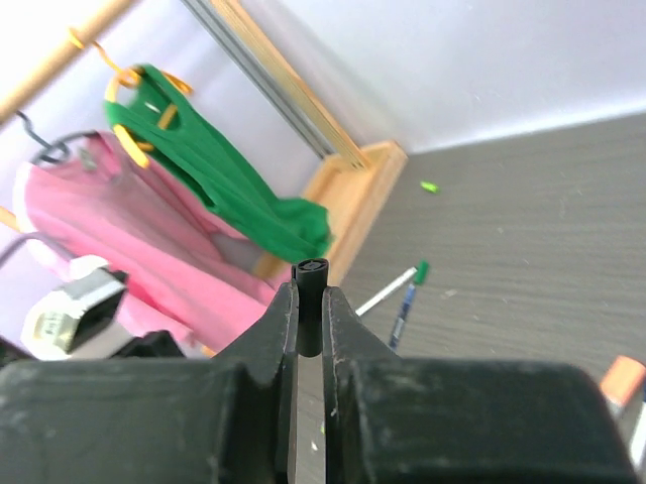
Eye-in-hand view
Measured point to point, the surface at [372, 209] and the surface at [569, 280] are 404 millimeters apart.
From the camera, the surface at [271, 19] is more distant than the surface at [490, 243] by 182 millimeters.
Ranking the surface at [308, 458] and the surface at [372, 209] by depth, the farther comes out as the surface at [372, 209].
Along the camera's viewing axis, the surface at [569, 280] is 471 millimeters out.
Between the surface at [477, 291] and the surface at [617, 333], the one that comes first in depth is the surface at [617, 333].
